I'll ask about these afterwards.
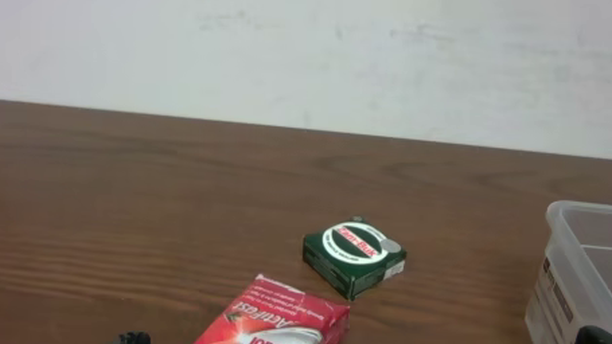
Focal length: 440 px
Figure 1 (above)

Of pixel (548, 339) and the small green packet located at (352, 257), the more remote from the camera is the small green packet located at (352, 257).
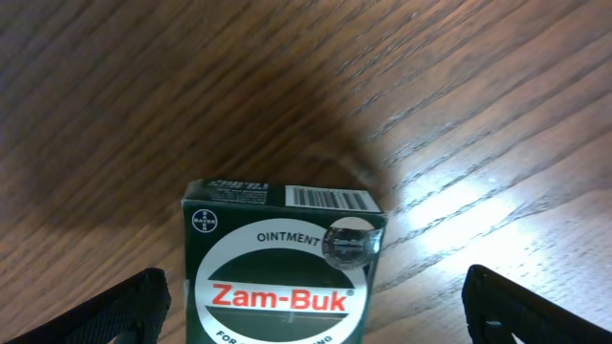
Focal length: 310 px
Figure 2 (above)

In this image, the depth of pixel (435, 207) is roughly 12.3 centimetres.
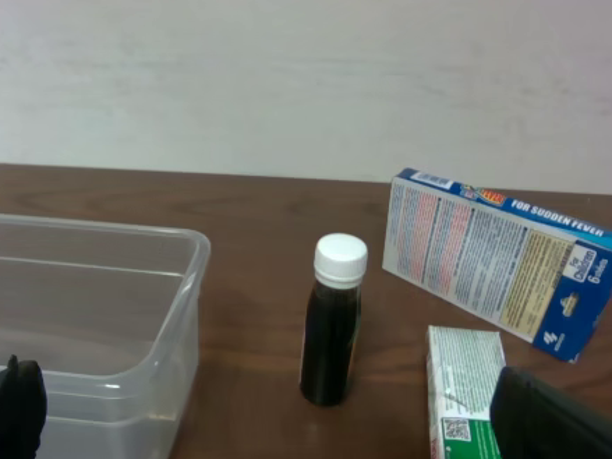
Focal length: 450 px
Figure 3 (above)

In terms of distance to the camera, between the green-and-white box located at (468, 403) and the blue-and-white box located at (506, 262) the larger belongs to the blue-and-white box.
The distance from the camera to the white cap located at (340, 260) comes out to 24.9 centimetres.
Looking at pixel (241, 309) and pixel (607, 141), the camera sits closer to pixel (241, 309).
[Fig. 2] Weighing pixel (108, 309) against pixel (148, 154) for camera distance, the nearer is pixel (108, 309).
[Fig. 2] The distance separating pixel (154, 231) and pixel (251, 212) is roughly 5.4 centimetres.
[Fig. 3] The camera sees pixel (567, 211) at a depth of 57.9 centimetres.
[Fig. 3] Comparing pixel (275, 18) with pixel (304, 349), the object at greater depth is pixel (275, 18).
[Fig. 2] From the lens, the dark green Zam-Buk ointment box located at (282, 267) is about 9.8 centimetres away.
